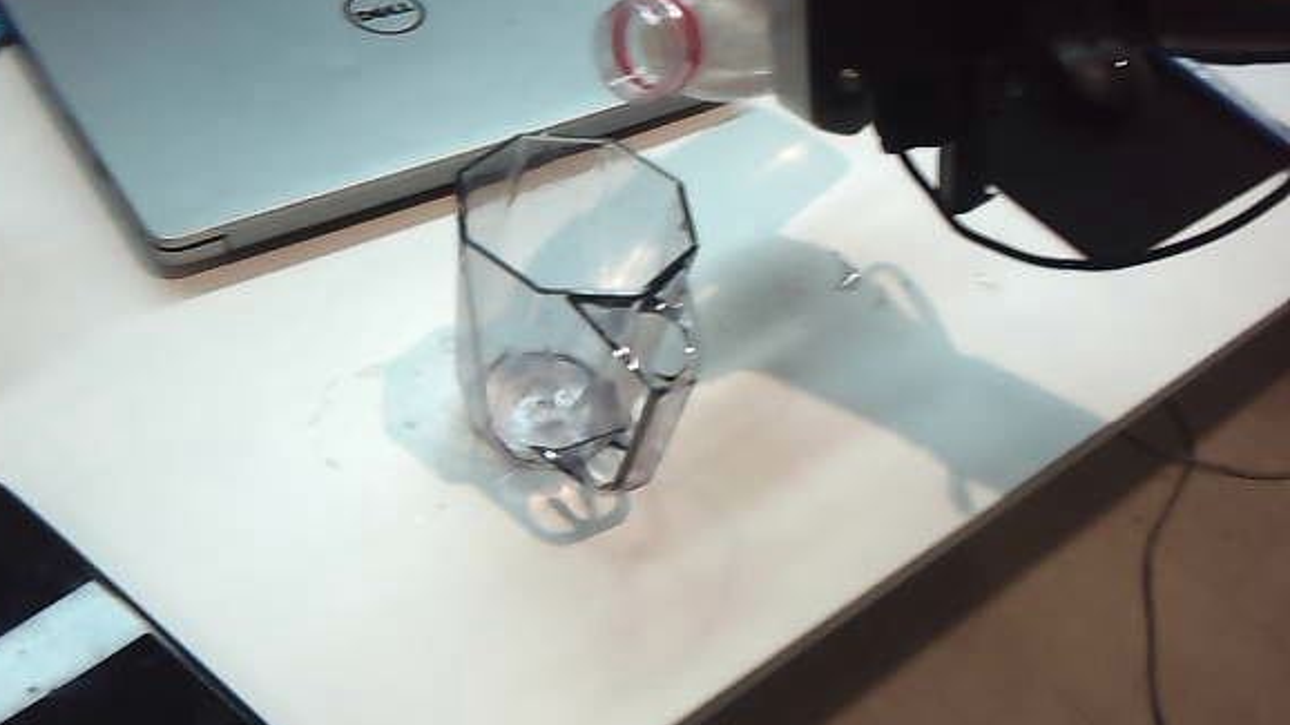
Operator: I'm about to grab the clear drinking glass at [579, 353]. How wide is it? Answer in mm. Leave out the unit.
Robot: 78
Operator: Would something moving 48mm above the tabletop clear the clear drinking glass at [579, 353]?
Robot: No.
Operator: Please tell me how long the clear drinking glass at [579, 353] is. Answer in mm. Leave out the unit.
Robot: 120
